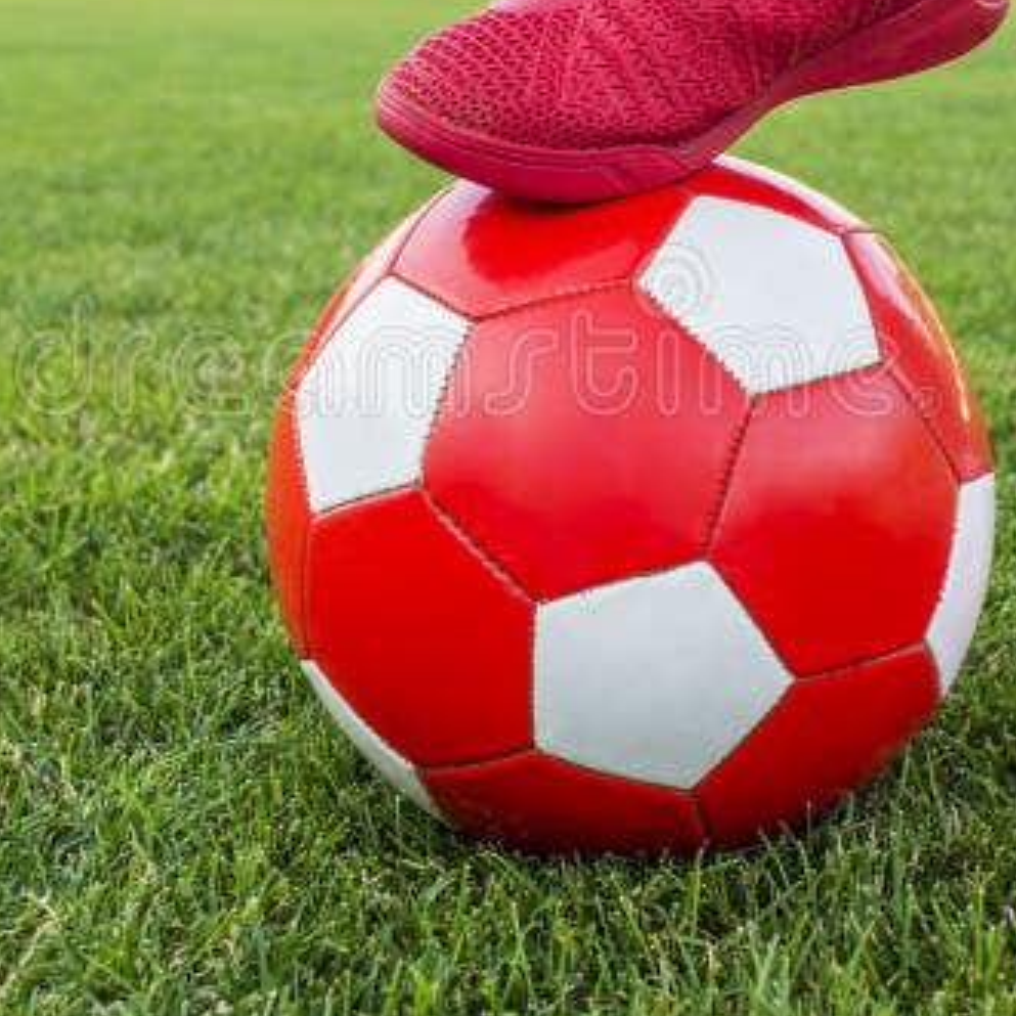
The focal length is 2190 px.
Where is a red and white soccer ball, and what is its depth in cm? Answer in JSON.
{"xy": [630, 511], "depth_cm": 63.8}
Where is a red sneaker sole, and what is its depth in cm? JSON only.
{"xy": [673, 164], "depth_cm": 67.3}
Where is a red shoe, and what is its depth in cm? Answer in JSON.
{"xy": [710, 10], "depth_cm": 66.6}
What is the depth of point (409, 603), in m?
0.658
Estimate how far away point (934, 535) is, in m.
0.672
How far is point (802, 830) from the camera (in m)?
0.685
